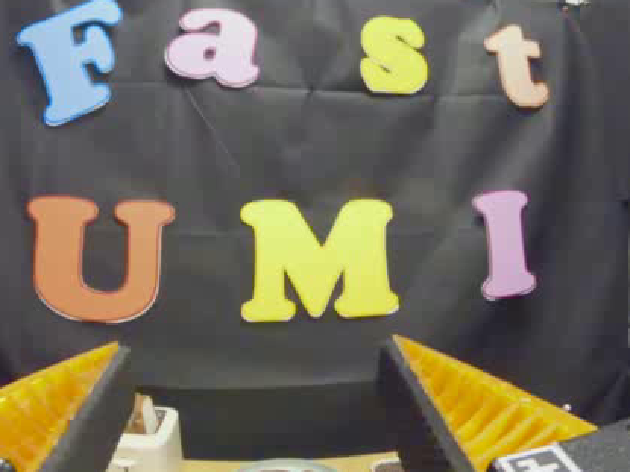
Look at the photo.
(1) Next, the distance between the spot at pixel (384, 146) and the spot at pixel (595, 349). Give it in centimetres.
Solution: ~89.5 centimeters
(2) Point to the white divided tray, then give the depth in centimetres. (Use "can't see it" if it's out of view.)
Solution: can't see it
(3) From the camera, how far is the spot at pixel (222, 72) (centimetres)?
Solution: ~111.3 centimeters
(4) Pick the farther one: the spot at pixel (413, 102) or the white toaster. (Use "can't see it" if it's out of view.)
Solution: The spot at pixel (413, 102)
